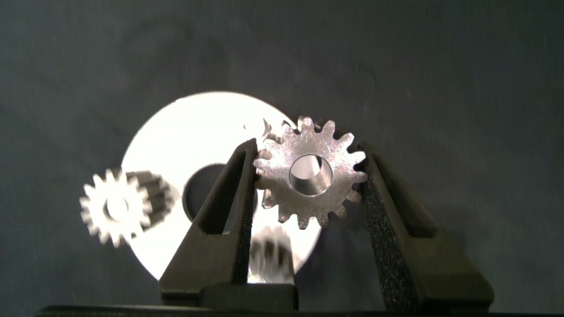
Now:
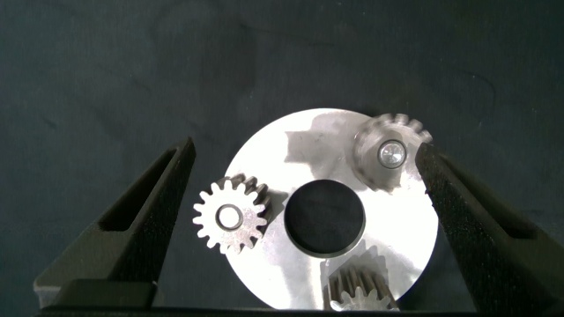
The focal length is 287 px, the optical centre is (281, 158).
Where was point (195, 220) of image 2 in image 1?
[82, 214]
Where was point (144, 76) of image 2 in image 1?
[46, 78]
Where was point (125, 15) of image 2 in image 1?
[23, 18]
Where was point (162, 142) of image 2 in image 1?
[66, 142]
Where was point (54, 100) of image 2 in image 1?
out of view
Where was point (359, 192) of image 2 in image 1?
hidden
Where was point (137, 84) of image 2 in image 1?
[38, 86]
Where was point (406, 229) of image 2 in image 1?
hidden
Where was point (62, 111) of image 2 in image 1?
out of view
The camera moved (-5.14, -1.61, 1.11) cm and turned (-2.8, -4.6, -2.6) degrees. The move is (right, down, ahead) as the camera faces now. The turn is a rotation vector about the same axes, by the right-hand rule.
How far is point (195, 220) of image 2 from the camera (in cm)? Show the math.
Match in image 1: (82, 214)
Lens distortion: small
Without the rotation = (82, 214) rotated by (2.8, 4.6, 2.6) degrees = (114, 189)
Disparity in x = 114 - 195 = -81 px
Pixels from centre = 114 - 281 = -167 px
Depth = (focal length × move right - pixels from centre × move ahead) / disparity = (287 × (-5.14) - (-167) × 1.11) / (-81) = (-1475.18 - (-185.37)) / (-81) = -1289.81 / (-81) = 15.9 cm
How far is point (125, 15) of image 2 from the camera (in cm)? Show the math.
Match in image 1: (23, 18)
Lens distortion: small
Without the rotation = (23, 18) rotated by (2.8, 4.6, 2.6) degrees = (63, -1)
Disparity in x = 63 - 125 = -62 px
Pixels from centre = 63 - 281 = -218 px
Depth = (focal length × move right - pixels from centre × move ahead) / disparity = (287 × (-5.14) - (-218) × 1.11) / (-62) = (-1475.18 - (-241.98)) / (-62) = -1233.2 / (-62) = 19.9 cm
